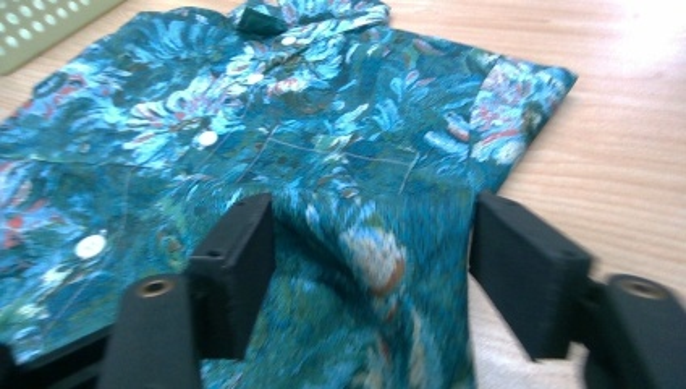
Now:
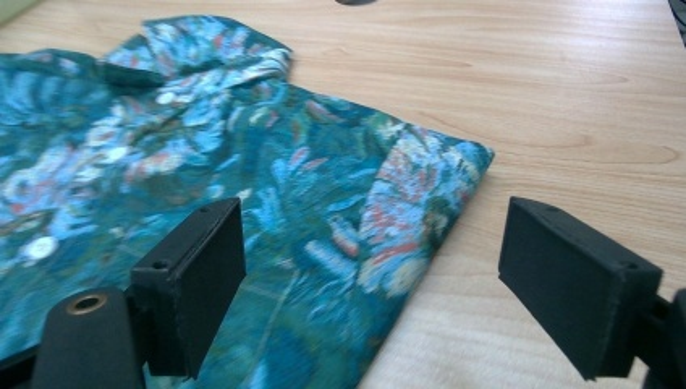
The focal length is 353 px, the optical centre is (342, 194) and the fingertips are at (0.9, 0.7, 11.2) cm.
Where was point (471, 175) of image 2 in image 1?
[559, 90]
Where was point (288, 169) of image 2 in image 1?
[404, 84]
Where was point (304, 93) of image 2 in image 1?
[410, 34]
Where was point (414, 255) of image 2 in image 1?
[516, 138]
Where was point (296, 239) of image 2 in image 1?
[415, 131]
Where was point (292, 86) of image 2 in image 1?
[398, 30]
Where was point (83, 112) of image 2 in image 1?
[222, 50]
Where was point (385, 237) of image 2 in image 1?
[492, 126]
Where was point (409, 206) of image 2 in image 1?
[509, 107]
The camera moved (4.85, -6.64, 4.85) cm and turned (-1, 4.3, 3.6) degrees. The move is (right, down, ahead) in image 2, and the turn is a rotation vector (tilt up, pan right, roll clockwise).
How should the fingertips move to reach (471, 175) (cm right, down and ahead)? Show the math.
Match in image 1: (559, 90)
Lens distortion: small
Corrected for the turn = (559, 90) rotated by (1, -4.3, -3.6) degrees = (518, 76)
Disparity in y = 76 - 175 = -99 px
Pixels from centre = 76 - 194 = -118 px
Depth = (focal length * move down - pixels from centre * move ahead) / disparity = (353 * (-6.64) - (-118) * 4.85) / (-99) = (-2343.92 - (-572.3)) / (-99) = -1771.62 / (-99) = 17.9 cm
Right of the camera = (x - centre x) * depth / focal length = (471 - 342) * 17.9 / 353 = 6.5 cm
Down from the camera = (y - centre y) * depth / focal length = (175 - 194) * 17.9 / 353 = -1.0 cm
From the fingertips = (right, down, depth) - fingertips = (6.5, -1.0, 17.9) - (0.9, 0.7, 11.2) = (5.6, -1.7, 6.7) cm
Would closing now pinch that exact spot? no
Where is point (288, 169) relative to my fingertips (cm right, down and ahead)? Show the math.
Match in image 1: (404, 84)
Lens distortion: small
Corrected for the turn = (404, 84) rotated by (1, -4.3, -3.6) degrees = (370, 75)
Disparity in y = 75 - 169 = -94 px
Pixels from centre = 75 - 194 = -119 px
Depth = (focal length * move down - pixels from centre * move ahead) / disparity = (353 * (-6.64) - (-119) * 4.85) / (-94) = (-2343.92 - (-577.15)) / (-94) = -1766.77 / (-94) = 18.8 cm
Right of the camera = (x - centre x) * depth / focal length = (288 - 342) * 18.8 / 353 = -2.9 cm
Down from the camera = (y - centre y) * depth / focal length = (169 - 194) * 18.8 / 353 = -1.3 cm
From the fingertips = (right, down, depth) - fingertips = (-2.9, -1.3, 18.8) - (0.9, 0.7, 11.2) = (-3.8, -2.0, 7.6) cm
Would closing now pinch that exact spot? no
